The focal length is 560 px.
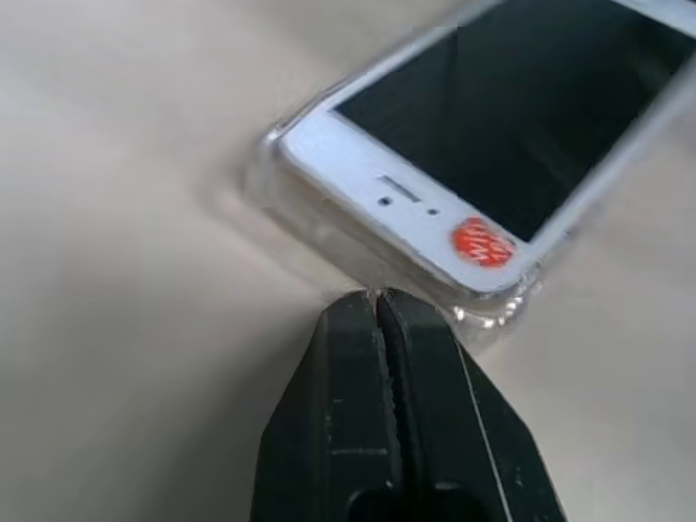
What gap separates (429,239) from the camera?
108 millimetres

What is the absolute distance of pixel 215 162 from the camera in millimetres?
119

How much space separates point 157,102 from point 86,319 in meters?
0.056

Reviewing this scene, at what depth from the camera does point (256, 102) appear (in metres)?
0.129

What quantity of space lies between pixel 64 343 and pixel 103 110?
0.057m

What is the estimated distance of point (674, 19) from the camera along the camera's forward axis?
0.531 feet

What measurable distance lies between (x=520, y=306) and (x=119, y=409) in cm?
7.5

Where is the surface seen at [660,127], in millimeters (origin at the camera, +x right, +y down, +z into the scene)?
(77, -33, 141)

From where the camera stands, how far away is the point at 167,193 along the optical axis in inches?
4.47

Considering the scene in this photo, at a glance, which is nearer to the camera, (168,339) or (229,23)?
(168,339)

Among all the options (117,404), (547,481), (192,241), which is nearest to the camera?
(547,481)

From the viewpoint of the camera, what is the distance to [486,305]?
0.106 m

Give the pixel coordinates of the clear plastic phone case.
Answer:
(268, 184)

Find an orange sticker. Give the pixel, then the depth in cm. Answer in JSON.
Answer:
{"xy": [482, 240], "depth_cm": 11.0}

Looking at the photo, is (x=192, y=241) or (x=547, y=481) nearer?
(x=547, y=481)

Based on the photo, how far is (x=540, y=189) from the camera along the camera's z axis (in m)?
0.120

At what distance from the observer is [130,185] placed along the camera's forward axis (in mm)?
113

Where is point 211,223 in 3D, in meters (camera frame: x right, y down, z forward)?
(-0.028, -0.008, 0.112)
